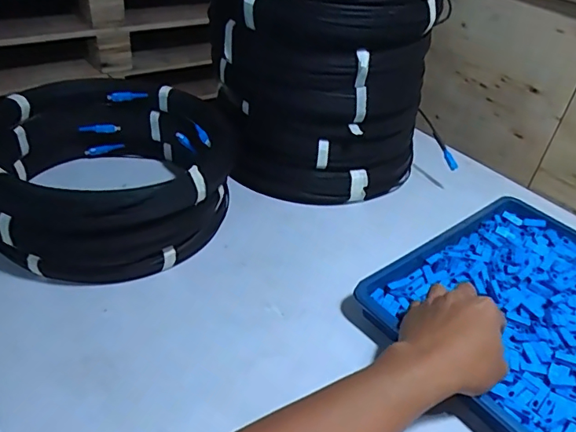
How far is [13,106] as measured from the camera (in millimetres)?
562

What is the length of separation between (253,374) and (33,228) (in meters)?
0.252

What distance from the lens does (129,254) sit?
502mm

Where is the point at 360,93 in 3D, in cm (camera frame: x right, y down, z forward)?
(8.7, -14.7, 59.1)

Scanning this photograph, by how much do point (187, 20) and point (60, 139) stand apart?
0.811 meters

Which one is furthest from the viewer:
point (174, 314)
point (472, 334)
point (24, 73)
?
point (24, 73)

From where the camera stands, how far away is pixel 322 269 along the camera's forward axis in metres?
0.581

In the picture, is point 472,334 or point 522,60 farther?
point 522,60

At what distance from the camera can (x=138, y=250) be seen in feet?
1.638

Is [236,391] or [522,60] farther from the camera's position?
[522,60]

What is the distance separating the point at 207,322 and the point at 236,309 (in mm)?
35

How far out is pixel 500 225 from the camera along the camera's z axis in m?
0.638

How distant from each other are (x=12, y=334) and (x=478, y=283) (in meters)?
0.491

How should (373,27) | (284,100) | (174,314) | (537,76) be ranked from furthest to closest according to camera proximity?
1. (537,76)
2. (284,100)
3. (373,27)
4. (174,314)

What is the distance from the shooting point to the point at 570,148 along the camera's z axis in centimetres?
80.9

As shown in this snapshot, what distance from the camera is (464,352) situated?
395mm

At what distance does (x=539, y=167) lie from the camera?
850mm

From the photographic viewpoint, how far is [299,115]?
627mm

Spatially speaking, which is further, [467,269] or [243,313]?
[467,269]

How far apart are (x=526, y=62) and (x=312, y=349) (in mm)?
641

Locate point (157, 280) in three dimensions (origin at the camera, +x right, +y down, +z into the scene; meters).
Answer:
(-0.143, 0.071, 0.530)

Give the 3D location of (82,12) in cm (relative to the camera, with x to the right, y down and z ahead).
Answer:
(-52.6, -52.0, 123.5)

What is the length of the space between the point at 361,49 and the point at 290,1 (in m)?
0.096
